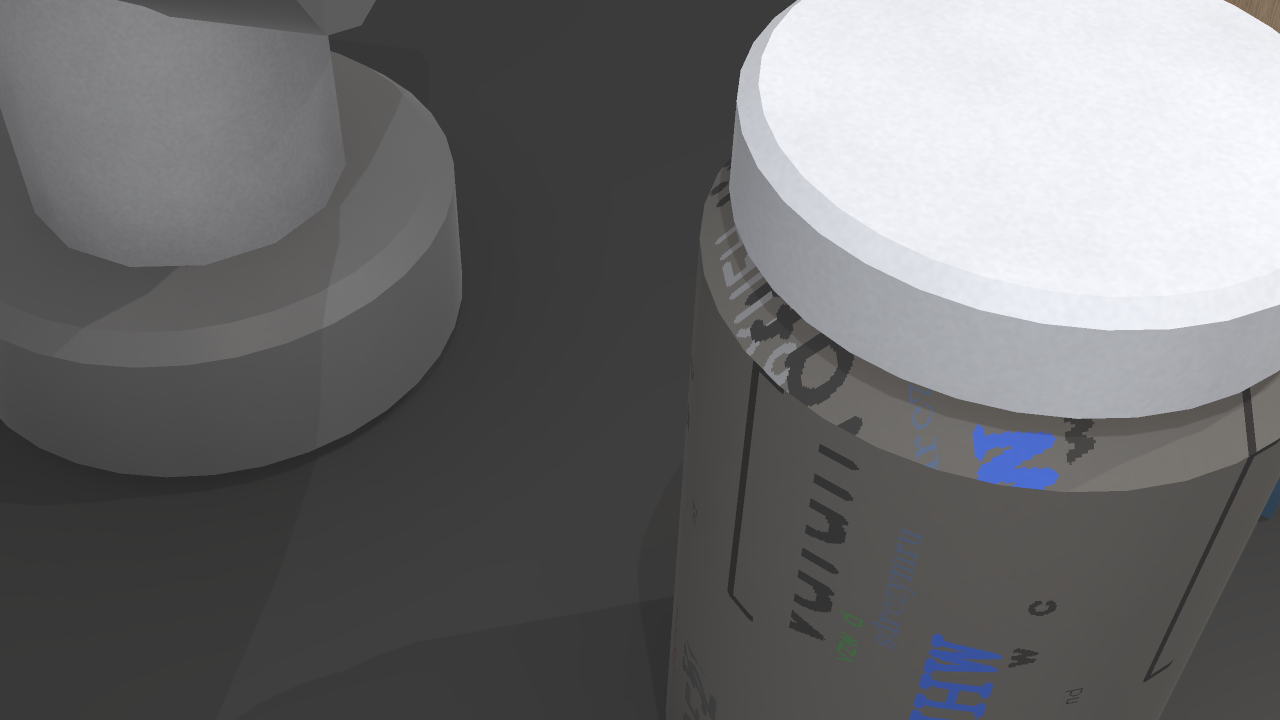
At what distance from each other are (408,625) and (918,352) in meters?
0.14

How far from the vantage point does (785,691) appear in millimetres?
176

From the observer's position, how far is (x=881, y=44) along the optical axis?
0.505ft

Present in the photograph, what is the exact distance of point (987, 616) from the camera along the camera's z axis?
0.501 ft

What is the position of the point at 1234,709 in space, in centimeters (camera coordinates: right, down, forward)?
(9.4, 5.5, 23.9)

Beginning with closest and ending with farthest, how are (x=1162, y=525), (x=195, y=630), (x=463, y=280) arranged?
1. (x=1162, y=525)
2. (x=195, y=630)
3. (x=463, y=280)

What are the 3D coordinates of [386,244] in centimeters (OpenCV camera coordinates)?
(-4.4, -2.0, 25.9)

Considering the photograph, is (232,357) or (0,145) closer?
(232,357)

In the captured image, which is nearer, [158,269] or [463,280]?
[158,269]

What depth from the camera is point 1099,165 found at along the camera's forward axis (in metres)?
0.14

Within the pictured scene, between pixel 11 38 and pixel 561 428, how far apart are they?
113 millimetres

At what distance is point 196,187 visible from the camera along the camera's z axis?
0.24m

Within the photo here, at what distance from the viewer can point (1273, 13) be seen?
6.174 feet

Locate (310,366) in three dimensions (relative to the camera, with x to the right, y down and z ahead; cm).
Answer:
(-5.6, 0.1, 25.4)

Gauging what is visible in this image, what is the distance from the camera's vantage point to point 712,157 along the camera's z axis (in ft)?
1.11

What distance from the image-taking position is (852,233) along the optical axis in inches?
5.27

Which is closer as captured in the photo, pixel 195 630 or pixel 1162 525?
pixel 1162 525

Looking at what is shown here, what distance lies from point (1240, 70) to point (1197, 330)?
0.04 metres

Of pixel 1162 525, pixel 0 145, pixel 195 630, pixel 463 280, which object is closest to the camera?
pixel 1162 525

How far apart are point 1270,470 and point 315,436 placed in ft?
0.55

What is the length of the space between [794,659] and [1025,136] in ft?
0.21

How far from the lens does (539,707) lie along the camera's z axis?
0.23 meters

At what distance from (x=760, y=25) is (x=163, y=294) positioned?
182 millimetres
